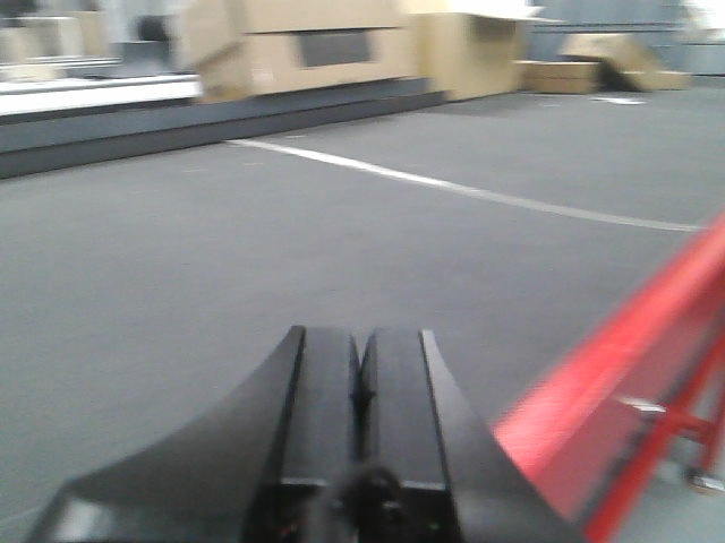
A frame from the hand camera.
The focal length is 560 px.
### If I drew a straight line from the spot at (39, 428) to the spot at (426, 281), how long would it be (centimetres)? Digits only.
32.4

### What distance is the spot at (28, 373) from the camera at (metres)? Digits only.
0.397

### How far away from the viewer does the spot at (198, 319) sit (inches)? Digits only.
18.2

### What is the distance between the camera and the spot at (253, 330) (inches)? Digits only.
17.3

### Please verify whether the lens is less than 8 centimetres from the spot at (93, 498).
Yes.

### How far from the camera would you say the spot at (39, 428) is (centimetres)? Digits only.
34.0

